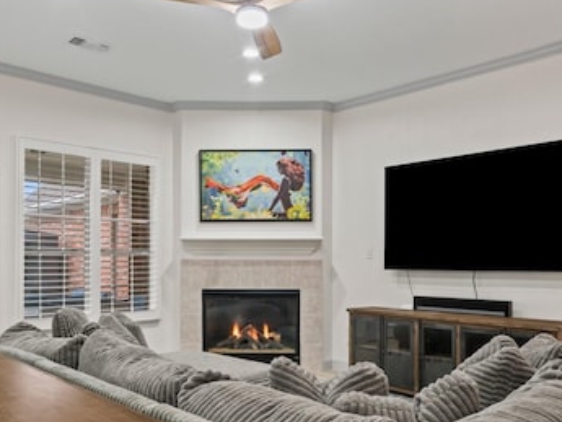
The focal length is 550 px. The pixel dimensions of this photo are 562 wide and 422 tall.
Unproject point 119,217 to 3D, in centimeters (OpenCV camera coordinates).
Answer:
(-166, 7, 559)

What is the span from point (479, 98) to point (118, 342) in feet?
13.4

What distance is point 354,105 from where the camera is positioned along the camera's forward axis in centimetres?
594

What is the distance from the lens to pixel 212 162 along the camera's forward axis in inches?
231

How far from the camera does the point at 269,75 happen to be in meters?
5.17

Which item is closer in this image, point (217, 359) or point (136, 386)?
point (136, 386)

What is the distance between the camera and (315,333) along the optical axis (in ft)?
18.7

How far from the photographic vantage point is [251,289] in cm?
577

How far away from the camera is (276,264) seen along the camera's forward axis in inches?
229

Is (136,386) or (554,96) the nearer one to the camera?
(136,386)

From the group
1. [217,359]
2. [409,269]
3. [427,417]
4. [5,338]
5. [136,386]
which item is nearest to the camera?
[427,417]

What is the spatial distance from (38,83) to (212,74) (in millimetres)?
1595

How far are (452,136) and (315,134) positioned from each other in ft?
4.64

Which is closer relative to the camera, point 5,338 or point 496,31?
point 5,338

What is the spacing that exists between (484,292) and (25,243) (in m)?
4.12

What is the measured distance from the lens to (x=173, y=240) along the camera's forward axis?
19.2 ft

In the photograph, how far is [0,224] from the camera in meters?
4.72

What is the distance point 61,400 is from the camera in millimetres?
1624

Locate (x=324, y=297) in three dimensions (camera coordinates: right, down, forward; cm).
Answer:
(46, 92, 579)

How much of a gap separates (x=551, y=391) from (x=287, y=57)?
3741 millimetres

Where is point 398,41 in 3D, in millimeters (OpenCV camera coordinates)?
(899, -1296, 4448)

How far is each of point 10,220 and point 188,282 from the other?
1829 mm

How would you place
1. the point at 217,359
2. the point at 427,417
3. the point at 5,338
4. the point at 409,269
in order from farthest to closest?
the point at 409,269, the point at 217,359, the point at 5,338, the point at 427,417
